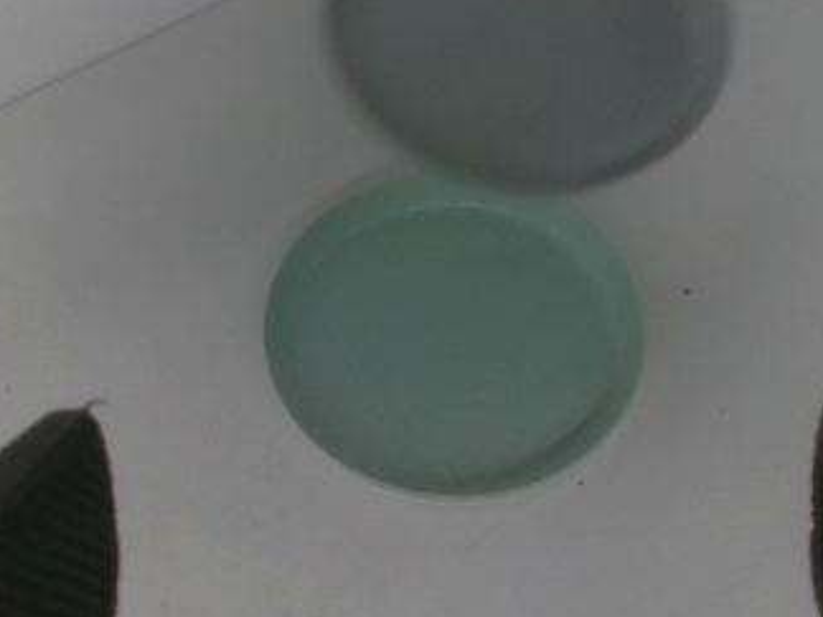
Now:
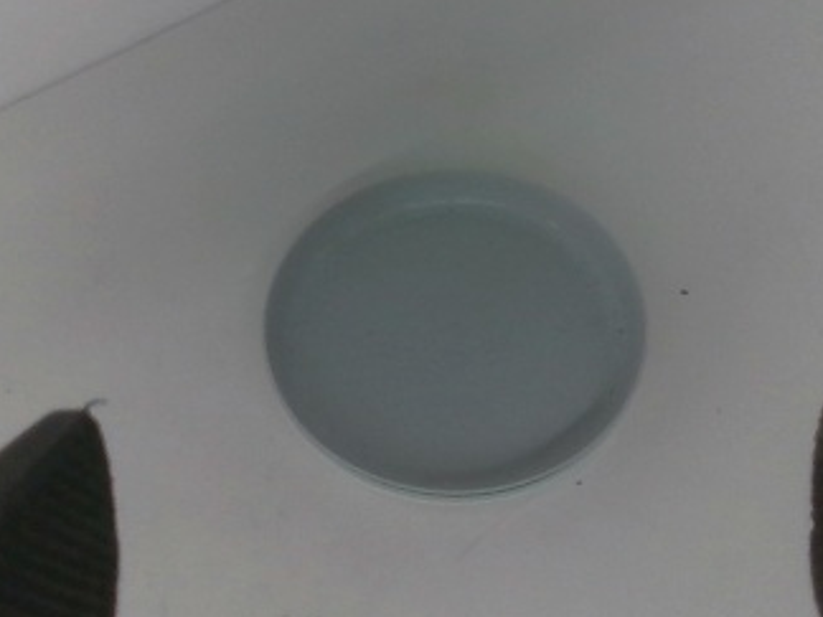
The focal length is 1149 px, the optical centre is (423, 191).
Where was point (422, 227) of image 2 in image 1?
[423, 227]
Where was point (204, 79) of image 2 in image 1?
[204, 79]
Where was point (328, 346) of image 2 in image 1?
[329, 347]
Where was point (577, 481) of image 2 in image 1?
[579, 482]
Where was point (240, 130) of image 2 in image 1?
[240, 130]
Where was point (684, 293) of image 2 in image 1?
[685, 293]
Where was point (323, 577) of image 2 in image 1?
[324, 579]
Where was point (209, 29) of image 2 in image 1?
[209, 28]
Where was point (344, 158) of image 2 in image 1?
[344, 158]
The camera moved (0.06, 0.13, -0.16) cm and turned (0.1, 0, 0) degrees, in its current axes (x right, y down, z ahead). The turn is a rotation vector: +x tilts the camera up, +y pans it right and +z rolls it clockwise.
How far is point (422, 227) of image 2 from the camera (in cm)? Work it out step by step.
Match in image 1: (423, 227)
Lens distortion: small
Without the rotation = (423, 227) rotated by (-0.1, 0, 0) degrees = (423, 229)
Disparity in y = 229 − 227 = 2 px, too small to triangulate
Depth ≈ 63.4 cm
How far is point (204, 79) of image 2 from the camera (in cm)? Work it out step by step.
Match in image 1: (204, 79)
Lens distortion: small
Without the rotation = (204, 79) rotated by (-0.1, 0, 0) degrees = (204, 81)
Disparity in y = 81 − 79 = 2 px, too small to triangulate
Depth ≈ 71.3 cm
